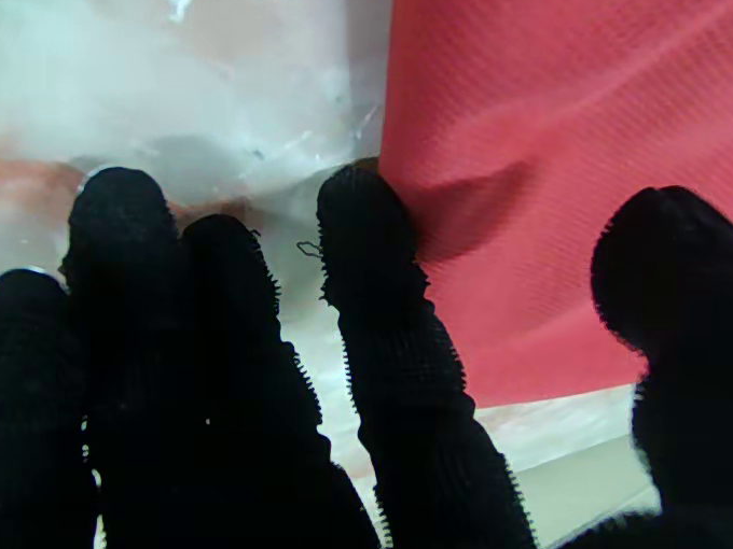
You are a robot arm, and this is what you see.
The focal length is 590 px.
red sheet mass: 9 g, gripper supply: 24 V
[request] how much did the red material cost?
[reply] Can't tell from the photo.
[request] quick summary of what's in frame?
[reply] Black fabric-covered fingers reach over a red textured sheet of material and a shiny, pale, plastic-looking surface.
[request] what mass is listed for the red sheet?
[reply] 9 g
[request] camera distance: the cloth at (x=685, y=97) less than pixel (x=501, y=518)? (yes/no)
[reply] No
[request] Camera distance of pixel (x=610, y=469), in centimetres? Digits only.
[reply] 48.5
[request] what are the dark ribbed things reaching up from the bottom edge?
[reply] They look like the fingers of a hand or gripper covered in black knit fabric.
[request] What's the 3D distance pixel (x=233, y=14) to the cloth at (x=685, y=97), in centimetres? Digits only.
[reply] 9.7
